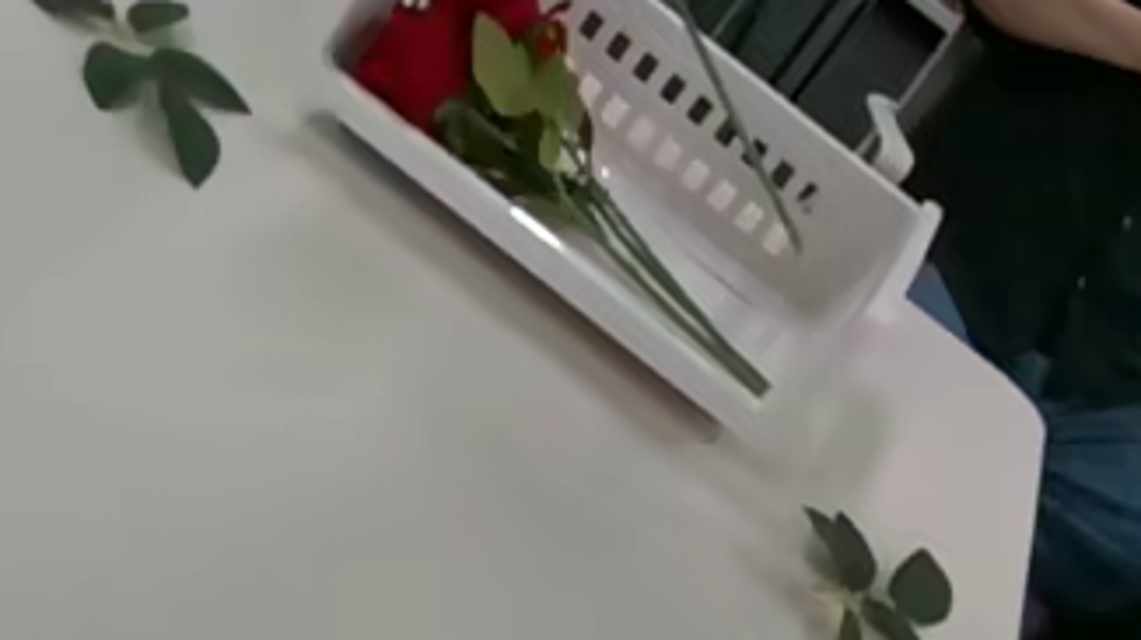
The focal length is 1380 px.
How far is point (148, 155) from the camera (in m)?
0.685
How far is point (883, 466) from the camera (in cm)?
89.9
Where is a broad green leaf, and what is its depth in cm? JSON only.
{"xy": [922, 592], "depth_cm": 79.4}
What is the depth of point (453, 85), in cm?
79.8
